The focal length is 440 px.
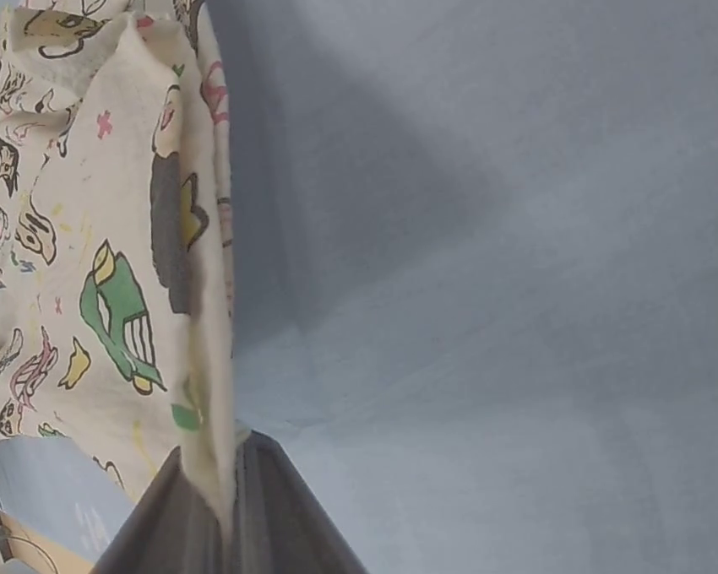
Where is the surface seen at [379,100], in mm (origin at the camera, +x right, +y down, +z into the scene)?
(6, -43, 99)

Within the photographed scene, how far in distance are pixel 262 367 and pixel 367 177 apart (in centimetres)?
6.4

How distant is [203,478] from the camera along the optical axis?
73 mm

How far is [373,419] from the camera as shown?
0.370 ft

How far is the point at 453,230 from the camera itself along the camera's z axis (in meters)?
0.096

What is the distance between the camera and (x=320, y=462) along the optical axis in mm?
124

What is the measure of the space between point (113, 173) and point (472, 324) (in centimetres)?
9.7

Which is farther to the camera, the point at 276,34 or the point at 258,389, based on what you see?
the point at 258,389

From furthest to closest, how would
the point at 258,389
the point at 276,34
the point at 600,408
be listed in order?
the point at 258,389
the point at 276,34
the point at 600,408

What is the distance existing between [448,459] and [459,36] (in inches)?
3.66

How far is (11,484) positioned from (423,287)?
1.510 feet

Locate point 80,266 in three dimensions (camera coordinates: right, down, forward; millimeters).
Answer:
(-96, -5, 132)

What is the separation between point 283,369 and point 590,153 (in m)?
0.093

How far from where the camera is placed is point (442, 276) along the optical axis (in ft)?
0.325

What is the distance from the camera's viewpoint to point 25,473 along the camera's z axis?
11.45 inches

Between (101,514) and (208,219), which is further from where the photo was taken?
(101,514)

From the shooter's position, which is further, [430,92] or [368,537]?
[368,537]

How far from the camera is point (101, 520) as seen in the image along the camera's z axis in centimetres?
21.3

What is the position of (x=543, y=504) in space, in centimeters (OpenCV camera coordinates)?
(4.2, 4.7, 9.4)

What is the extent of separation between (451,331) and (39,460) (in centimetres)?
32.2

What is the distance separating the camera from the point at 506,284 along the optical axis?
0.301ft

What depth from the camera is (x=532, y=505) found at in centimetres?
9.5

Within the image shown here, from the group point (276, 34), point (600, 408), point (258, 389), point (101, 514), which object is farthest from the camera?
point (101, 514)
